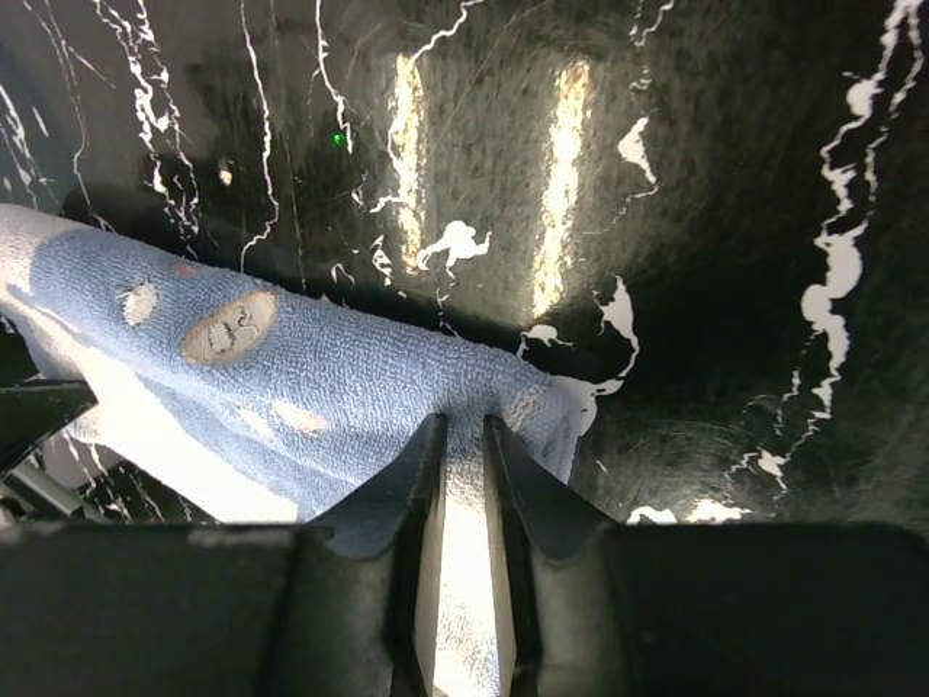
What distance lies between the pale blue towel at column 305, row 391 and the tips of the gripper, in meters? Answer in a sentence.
Measured at the fingertips, my distance to the pale blue towel at column 305, row 391 is 0.047 m.
